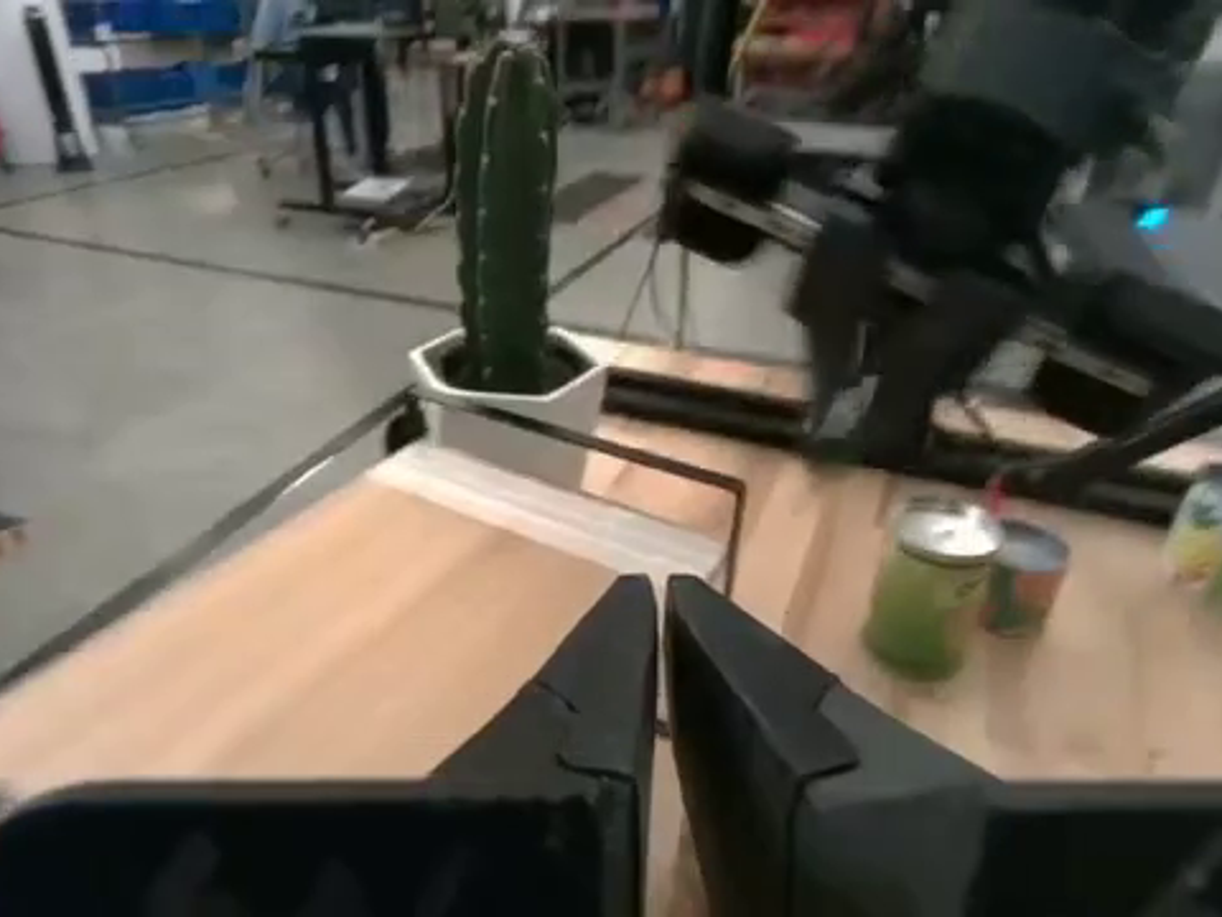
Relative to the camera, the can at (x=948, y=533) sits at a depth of 495 mm.
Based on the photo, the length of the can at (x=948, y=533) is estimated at 115 mm.
